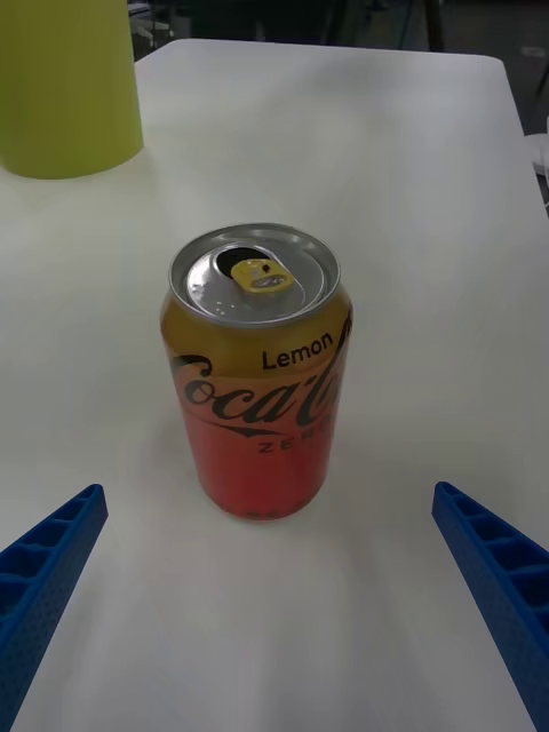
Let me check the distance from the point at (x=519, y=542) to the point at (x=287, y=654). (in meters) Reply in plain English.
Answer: Around 0.111 meters, point to point.
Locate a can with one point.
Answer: (x=260, y=373)
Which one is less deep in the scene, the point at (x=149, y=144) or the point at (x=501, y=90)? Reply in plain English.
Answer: The point at (x=149, y=144) is nearer the lens.
